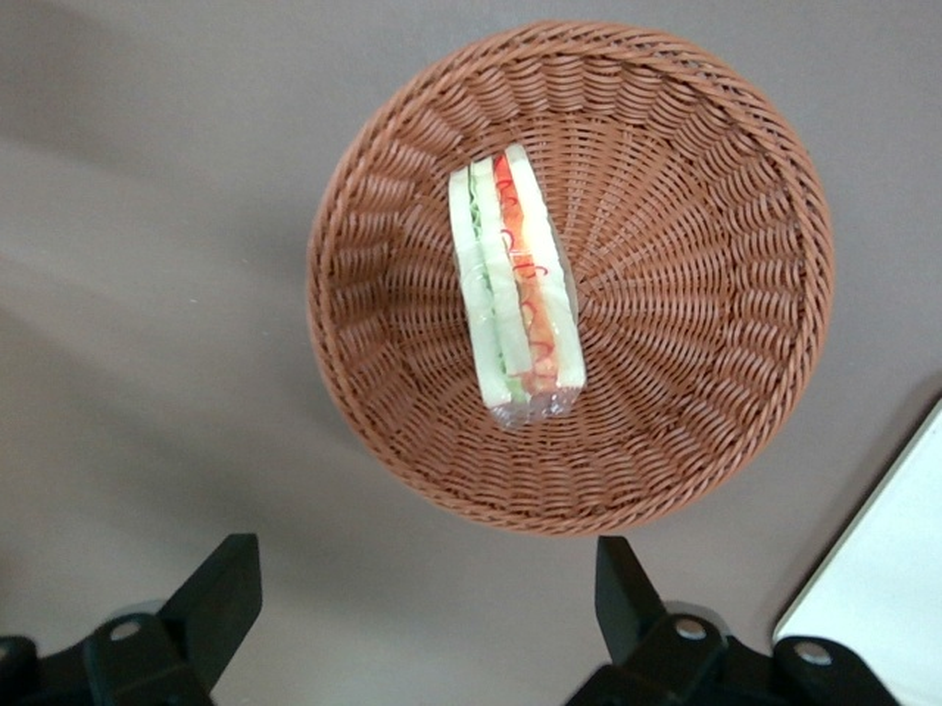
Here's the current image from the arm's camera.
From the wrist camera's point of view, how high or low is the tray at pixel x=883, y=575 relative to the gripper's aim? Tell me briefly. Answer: 149 millimetres down relative to the gripper axis.
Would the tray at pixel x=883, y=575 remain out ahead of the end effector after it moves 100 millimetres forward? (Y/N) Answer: Y
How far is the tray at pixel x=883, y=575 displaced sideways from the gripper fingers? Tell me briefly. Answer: About 318 millimetres right, I think.
